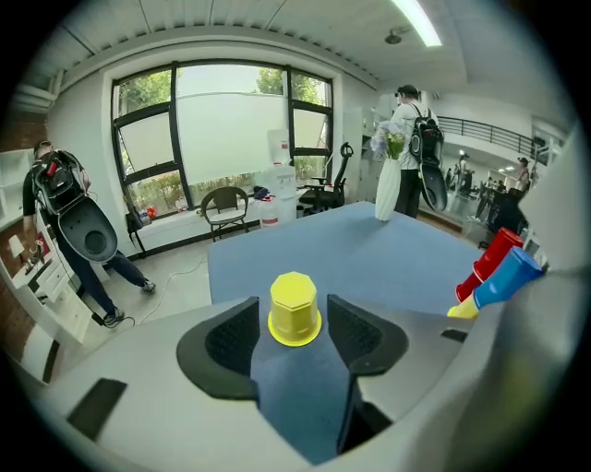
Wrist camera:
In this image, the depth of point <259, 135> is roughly 186.5 cm.
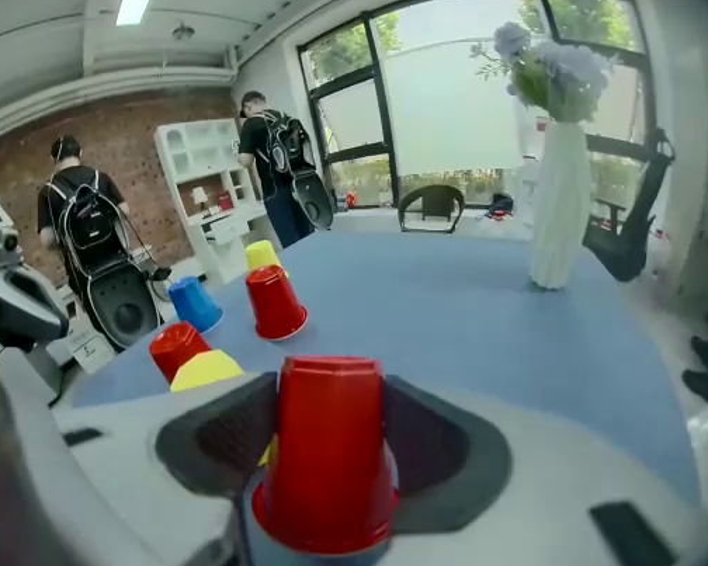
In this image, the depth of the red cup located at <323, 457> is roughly 7.9 cm.
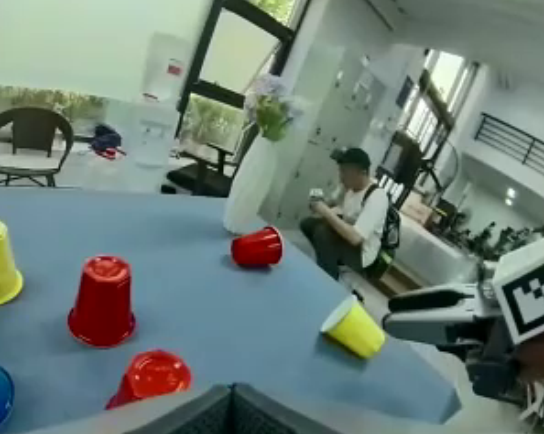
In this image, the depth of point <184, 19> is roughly 203.8 cm.
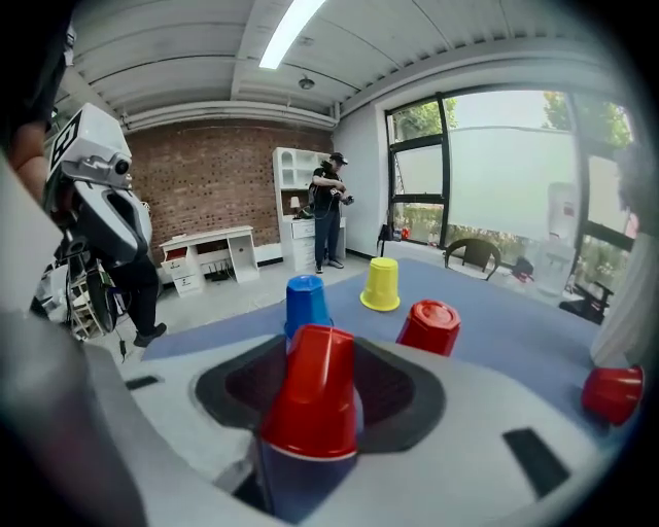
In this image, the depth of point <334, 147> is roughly 270.2 cm.
